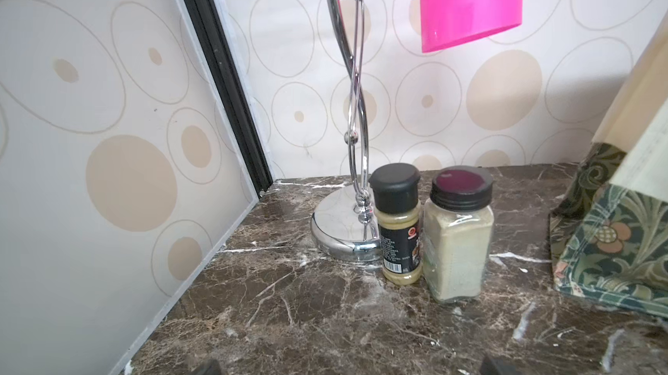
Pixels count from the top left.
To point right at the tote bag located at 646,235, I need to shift two hundred six millimetres to the right and one millimetre up.
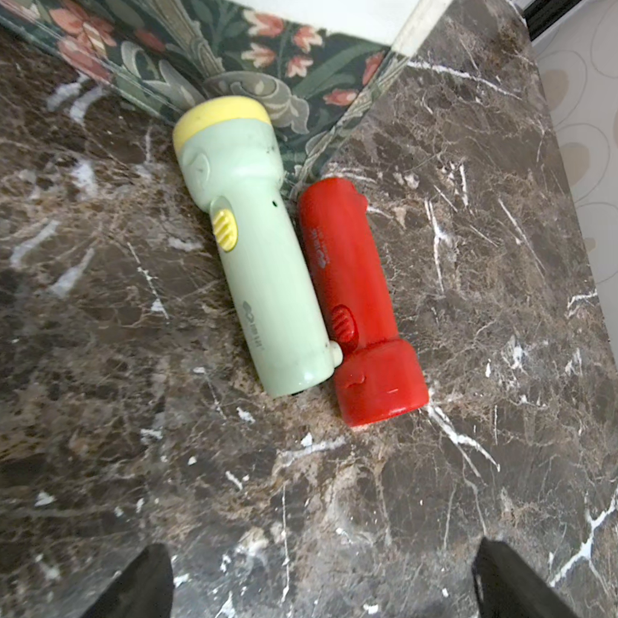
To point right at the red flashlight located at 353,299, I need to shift sixteen millimetres to the right and twelve millimetres up.
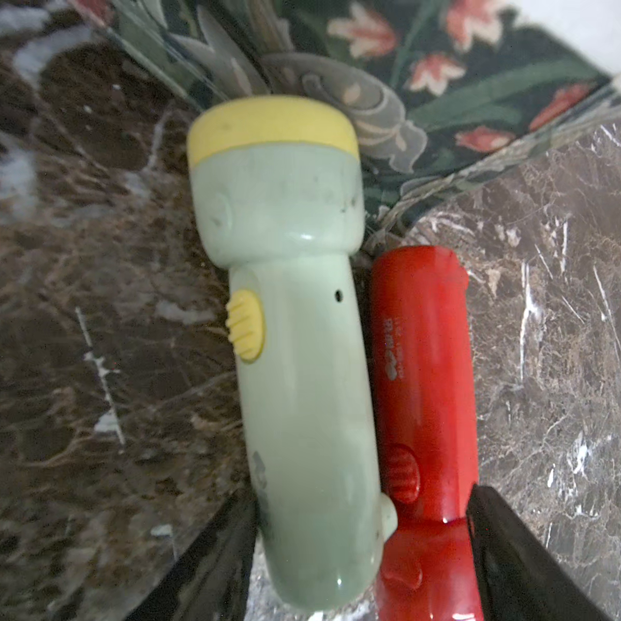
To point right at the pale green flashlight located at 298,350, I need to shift fifteen millimetres to the left and forty-one millimetres up.
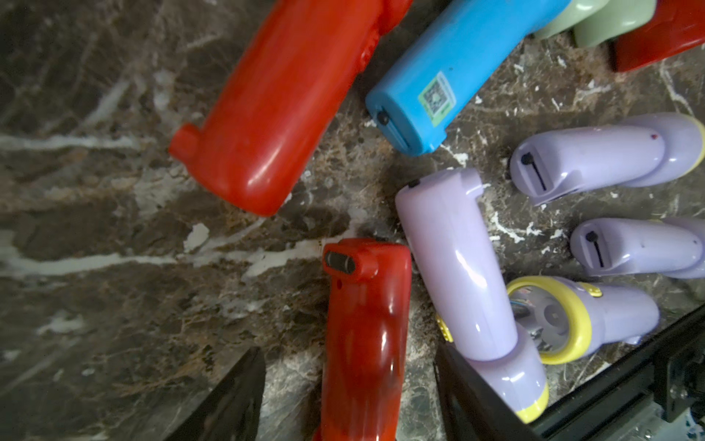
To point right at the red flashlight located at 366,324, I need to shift seven millimetres to the right and eight millimetres up.
